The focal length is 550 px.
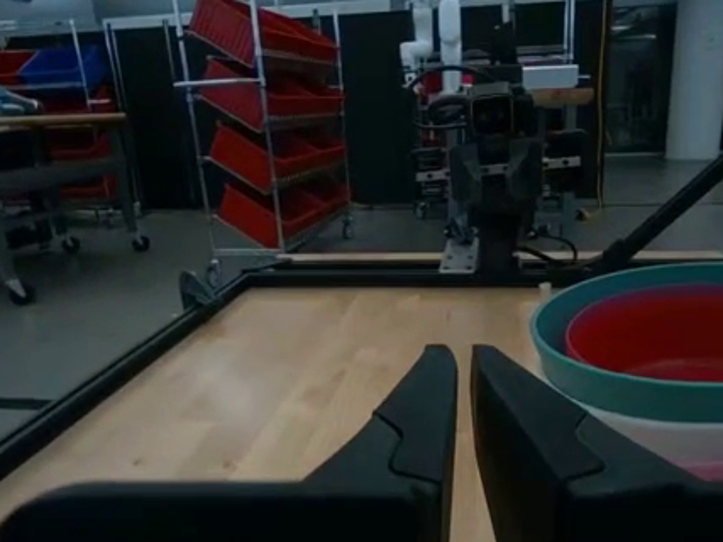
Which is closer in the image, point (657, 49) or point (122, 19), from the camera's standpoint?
point (122, 19)

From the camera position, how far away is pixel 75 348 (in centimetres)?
234.9

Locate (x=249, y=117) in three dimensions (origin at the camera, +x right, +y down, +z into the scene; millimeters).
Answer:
(-516, -720, 2646)

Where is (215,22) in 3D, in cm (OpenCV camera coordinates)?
(-66.8, -115.3, 262.7)

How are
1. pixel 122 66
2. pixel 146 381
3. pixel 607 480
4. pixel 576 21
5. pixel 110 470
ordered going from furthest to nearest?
pixel 122 66 > pixel 576 21 > pixel 146 381 > pixel 110 470 > pixel 607 480

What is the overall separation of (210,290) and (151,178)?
142.03 inches

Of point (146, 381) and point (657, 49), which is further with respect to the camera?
point (657, 49)

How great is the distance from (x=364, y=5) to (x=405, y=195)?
1.22 meters

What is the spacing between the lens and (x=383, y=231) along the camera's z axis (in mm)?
3461

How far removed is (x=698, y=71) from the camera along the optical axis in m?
4.36

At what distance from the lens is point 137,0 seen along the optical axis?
418.5 centimetres

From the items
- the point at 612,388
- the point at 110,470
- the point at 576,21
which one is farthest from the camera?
the point at 576,21

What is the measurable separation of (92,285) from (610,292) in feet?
10.64

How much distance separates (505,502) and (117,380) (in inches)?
21.37

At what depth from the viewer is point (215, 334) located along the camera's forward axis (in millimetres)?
664

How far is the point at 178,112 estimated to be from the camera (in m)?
3.87

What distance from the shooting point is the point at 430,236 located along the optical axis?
129.97 inches

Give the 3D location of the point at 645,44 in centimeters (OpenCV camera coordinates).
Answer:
(242.3, -192.9, 443.3)

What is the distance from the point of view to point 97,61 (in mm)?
3823

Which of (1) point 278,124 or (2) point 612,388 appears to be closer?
(2) point 612,388

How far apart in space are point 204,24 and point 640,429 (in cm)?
286.5

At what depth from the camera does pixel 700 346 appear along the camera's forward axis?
295 millimetres

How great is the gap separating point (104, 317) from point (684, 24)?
4.79 m
